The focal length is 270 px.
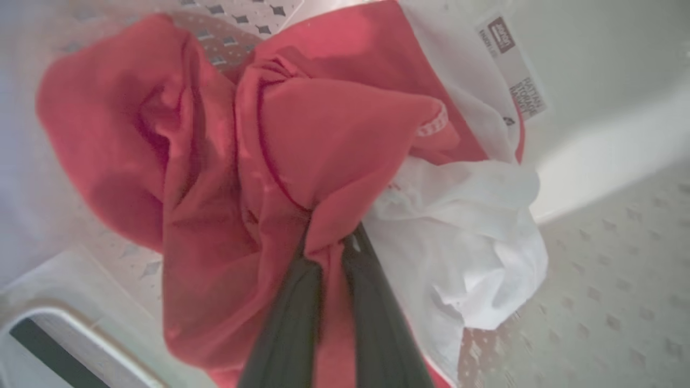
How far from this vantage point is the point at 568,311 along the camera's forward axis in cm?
14.7

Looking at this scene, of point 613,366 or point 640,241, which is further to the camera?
point 640,241

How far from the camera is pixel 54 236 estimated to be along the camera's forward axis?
0.11m

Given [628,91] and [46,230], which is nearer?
[46,230]

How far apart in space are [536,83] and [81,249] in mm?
248

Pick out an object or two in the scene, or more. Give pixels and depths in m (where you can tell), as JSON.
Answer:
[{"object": "small label", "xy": [512, 70], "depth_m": 0.149}, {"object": "red clothes", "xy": [323, 135]}]

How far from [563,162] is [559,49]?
6.6 centimetres

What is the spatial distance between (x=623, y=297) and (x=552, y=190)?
6.8 cm

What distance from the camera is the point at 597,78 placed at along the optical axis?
0.14m

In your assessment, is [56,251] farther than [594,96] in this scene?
No

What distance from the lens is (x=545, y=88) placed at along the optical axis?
14.8 centimetres

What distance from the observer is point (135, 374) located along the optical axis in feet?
0.40

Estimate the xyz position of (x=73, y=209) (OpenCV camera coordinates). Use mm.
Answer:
(-119, 10, 113)

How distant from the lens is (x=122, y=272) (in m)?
0.13

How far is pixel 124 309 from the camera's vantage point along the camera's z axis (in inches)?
5.03

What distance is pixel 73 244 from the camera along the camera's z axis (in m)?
0.12

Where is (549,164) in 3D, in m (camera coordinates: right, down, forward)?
(0.128, -0.014, 0.163)

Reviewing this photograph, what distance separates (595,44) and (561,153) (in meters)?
0.06
